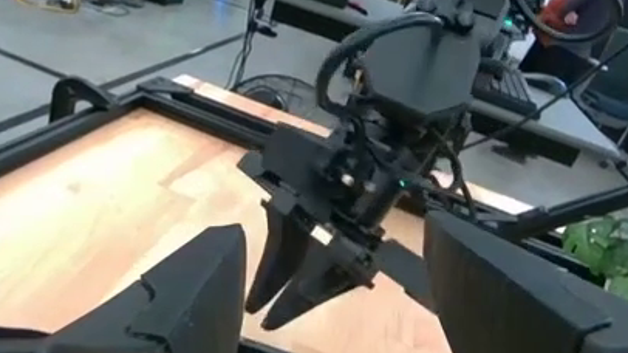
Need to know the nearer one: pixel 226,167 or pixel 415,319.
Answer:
pixel 415,319
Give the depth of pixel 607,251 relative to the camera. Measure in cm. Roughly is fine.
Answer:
53cm
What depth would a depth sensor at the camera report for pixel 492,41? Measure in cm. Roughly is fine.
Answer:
35cm
